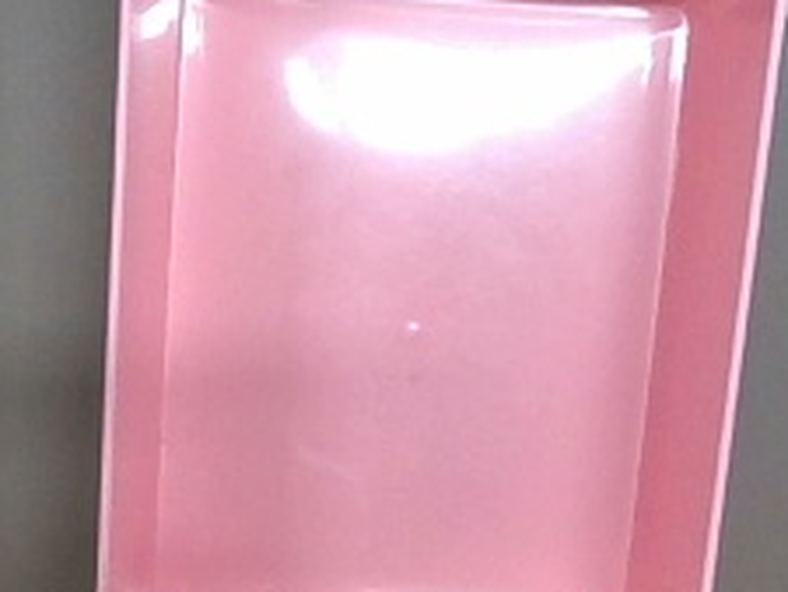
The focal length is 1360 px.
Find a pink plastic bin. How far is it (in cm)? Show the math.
Location: (443, 166)
Opposite edges: (108, 319), (737, 362)
Size in pixels = √((737 - 108)² + (362 - 319)²) = 630 px
Physical size ≈ 25.3 cm
Depth = focal length · physical size / size in pixels = 1360 · 25.3 / 630 = 54.6 cm
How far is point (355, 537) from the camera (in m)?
0.63
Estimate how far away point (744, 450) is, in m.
0.62
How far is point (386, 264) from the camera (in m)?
0.61
